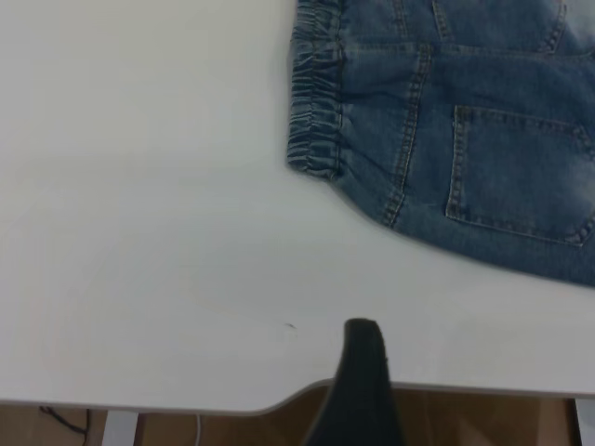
| d(the waistband near column 313, row 102, the spot at pixel column 17, row 178) (millimetres) | 234 |
| less depth (the spot at pixel column 91, row 141 vs the spot at pixel column 125, row 315) | spot at pixel column 125, row 315 |
| the spot at pixel column 125, row 315 / the spot at pixel column 190, row 102 distance (millimetres) | 189 |
| the waistband near column 313, row 102 depth (millimetres) | 463 |
| distance from camera to the spot at pixel column 120, row 88 (millimetres) | 474 |
| camera-to-spot at pixel column 333, row 160 distance (millimetres) | 448 |
